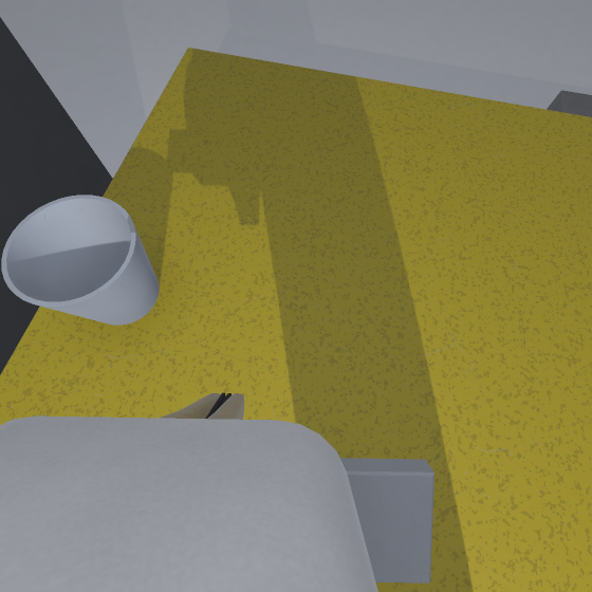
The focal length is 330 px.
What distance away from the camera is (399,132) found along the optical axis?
35.6cm

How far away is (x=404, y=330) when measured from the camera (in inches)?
10.68

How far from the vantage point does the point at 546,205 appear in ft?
1.06

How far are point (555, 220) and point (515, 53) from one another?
194.3cm

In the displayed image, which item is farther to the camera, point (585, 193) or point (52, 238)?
point (585, 193)

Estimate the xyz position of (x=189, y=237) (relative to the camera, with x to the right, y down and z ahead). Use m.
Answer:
(-0.097, -0.054, 0.302)

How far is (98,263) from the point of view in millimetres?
274

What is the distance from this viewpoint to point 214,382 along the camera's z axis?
0.25 m

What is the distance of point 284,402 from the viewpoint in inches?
9.77

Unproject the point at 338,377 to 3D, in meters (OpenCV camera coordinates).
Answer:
(0.033, 0.063, 0.256)

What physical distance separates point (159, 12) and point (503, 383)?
2310 millimetres

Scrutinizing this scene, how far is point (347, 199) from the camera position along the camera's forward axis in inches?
12.64

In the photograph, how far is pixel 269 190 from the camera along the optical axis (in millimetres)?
323

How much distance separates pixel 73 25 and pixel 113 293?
223.8 centimetres

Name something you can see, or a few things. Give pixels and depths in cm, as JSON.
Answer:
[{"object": "cup", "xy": [81, 261], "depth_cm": 26.1}]

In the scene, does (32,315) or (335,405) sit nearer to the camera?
(335,405)

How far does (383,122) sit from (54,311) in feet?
1.21
